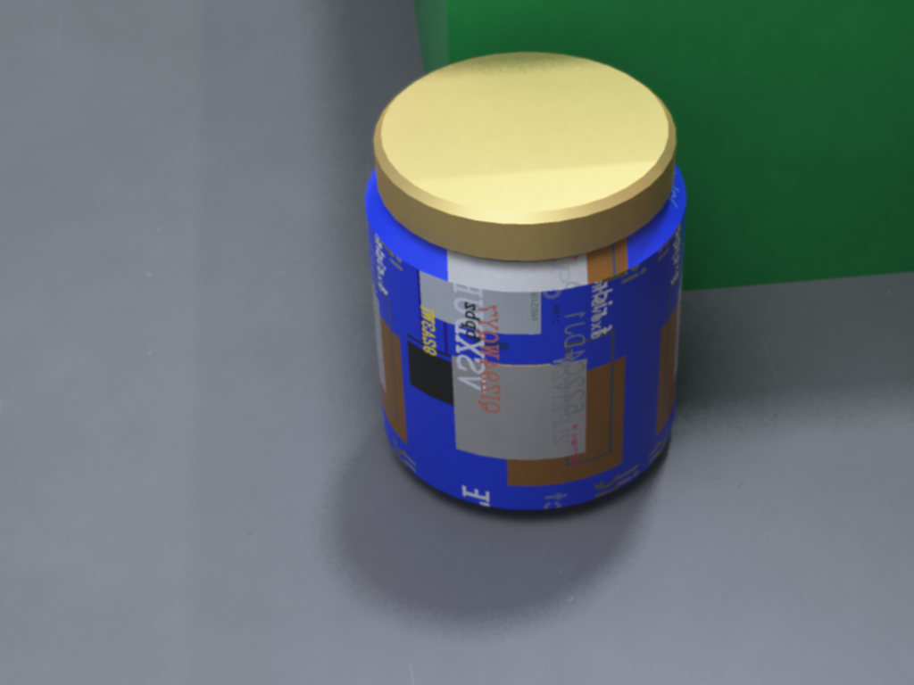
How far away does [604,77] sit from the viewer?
48.3 centimetres

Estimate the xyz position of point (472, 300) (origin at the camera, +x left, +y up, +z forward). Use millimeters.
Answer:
(-4, 10, 453)

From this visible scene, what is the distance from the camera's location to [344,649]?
469 mm

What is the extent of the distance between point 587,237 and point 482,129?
0.142 feet

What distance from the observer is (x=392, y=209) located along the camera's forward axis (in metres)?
0.461

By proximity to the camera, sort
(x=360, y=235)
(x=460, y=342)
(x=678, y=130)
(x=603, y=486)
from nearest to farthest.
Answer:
(x=460, y=342) < (x=603, y=486) < (x=678, y=130) < (x=360, y=235)

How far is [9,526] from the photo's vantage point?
0.506m

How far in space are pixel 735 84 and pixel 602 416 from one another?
0.111 metres

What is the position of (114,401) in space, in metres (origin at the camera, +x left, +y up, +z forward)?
(0.100, -0.017, 0.544)

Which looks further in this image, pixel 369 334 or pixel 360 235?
pixel 360 235

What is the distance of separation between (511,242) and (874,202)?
16.2 centimetres

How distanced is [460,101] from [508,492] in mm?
103

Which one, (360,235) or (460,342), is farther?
(360,235)

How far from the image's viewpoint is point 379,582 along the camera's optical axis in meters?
0.486

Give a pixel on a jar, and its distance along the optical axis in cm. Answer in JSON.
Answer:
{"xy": [527, 277], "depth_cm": 44.8}

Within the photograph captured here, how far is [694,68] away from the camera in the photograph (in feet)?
1.714

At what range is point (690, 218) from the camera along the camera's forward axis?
55.6 centimetres

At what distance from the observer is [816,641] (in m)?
0.465
